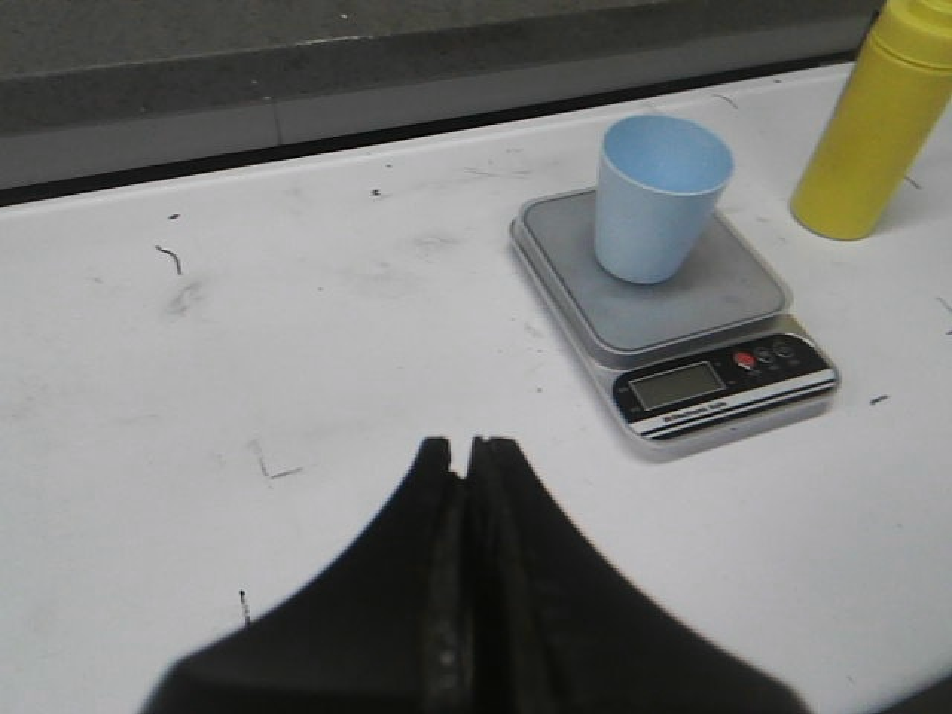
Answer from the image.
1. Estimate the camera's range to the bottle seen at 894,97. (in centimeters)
approximately 47.6 centimeters
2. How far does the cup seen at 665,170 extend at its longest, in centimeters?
approximately 10.1 centimeters
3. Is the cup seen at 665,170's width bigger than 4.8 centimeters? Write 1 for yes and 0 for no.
1
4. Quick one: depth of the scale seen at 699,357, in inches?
approximately 17.5 inches
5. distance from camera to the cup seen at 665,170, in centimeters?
approximately 45.0 centimeters
